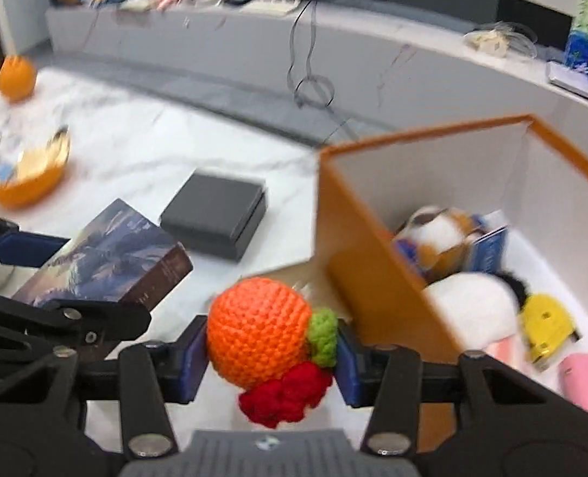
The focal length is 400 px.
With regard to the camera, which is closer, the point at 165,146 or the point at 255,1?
the point at 165,146

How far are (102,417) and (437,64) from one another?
1146mm

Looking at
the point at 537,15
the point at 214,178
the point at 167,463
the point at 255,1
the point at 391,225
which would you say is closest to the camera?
the point at 167,463

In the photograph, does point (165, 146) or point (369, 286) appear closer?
point (369, 286)

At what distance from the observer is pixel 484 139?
295 mm

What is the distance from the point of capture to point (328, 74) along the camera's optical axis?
1.25 meters

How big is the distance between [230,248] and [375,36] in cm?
101.4

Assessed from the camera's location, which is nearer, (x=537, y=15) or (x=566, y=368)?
(x=566, y=368)

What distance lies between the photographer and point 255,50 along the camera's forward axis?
1337 mm

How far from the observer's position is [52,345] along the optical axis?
0.339 feet

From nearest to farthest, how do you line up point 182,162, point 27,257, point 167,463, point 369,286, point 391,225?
point 167,463, point 27,257, point 369,286, point 391,225, point 182,162

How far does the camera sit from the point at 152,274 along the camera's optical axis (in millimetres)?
170

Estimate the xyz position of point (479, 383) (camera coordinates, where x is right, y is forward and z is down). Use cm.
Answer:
(4.0, 7.8, 3.1)

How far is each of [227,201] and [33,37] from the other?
267.3 centimetres

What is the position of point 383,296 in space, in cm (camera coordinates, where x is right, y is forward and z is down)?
(4.6, 20.6, 3.0)

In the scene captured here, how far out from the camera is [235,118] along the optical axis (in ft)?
4.31

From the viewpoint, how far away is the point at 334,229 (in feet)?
0.82

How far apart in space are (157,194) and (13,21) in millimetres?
2546

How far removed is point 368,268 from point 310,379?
0.11 m

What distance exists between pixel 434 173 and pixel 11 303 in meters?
0.28

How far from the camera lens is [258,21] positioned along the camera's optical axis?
4.103ft

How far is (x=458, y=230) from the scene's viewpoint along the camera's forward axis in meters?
0.27

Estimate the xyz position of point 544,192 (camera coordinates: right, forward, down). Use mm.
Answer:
(222, 311, -39)
